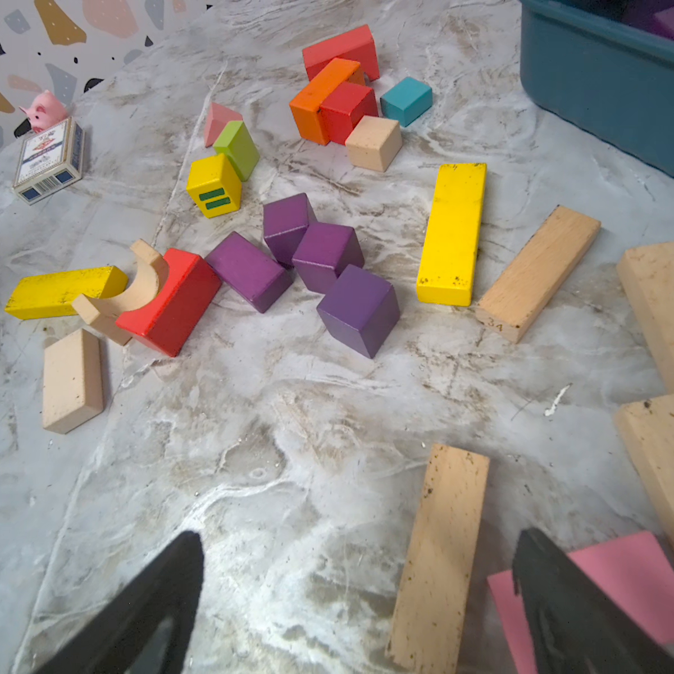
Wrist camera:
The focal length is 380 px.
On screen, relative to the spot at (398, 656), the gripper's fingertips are higher.
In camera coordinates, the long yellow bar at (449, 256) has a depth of 20.8cm.
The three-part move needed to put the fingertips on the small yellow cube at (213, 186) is 10.9cm to the left, 5.5cm up and 22.6cm forward.
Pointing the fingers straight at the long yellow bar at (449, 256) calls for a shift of 4.7cm to the right and 3.1cm up.
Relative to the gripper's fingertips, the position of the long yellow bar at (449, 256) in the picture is higher.
